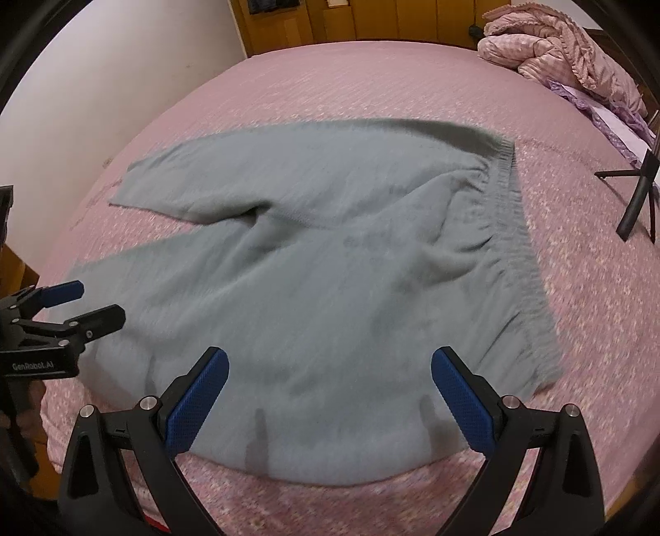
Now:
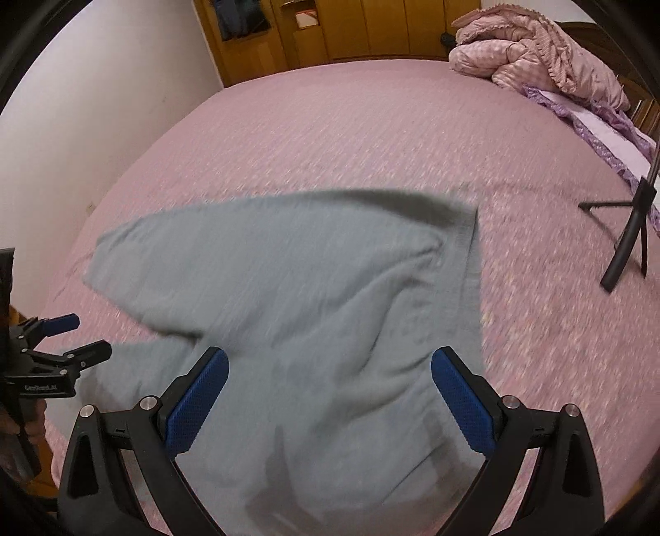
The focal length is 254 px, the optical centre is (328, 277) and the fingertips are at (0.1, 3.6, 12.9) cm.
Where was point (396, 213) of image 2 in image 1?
[445, 142]
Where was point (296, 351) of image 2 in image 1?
[371, 223]
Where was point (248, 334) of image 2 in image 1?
[317, 209]
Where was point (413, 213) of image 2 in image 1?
[460, 144]
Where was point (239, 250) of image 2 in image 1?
[300, 154]
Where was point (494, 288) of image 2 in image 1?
[533, 205]
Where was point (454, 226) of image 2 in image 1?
[495, 156]
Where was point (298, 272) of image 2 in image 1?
[365, 168]
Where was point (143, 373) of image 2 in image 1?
[180, 264]
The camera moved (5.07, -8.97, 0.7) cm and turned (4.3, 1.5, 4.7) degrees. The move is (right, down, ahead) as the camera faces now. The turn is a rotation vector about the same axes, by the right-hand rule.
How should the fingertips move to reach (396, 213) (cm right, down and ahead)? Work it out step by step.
Match in image 1: (445, 142)
Lens distortion: too large to triangulate
Estimated depth ≈ 26.5 cm
Right of the camera ≈ 7.4 cm
Down from the camera ≈ -7.0 cm
Offset = (right, down, depth) - fingertips = (7.4, -7.0, 26.5) - (0.1, 3.6, 12.9) = (7.3, -10.6, 13.6) cm
Between the fingers? no
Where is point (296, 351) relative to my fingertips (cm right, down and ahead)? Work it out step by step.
Match in image 1: (371, 223)
Lens distortion: small
Without the rotation = (371, 223) rotated by (-4.3, -1.5, -4.7) degrees = (360, 240)
Parallax in y = 240 - 351 = -111 px
Pixels from centre = 240 - 277 = -37 px
Depth = (focal length × move down - pixels from centre × move ahead) / parallax = (254 × (-8.97) - (-37) × 0.7) / (-111) = (-2278.38 - (-25.9)) / (-111) = -2252.48 / (-111) = 20.3 cm
Right of the camera ≈ -2.7 cm
Down from the camera ≈ 6.1 cm
Offset = (right, down, depth) - fingertips = (-2.7, 6.1, 20.3) - (0.1, 3.6, 12.9) = (-2.8, 2.5, 7.4) cm
Between the fingers? no
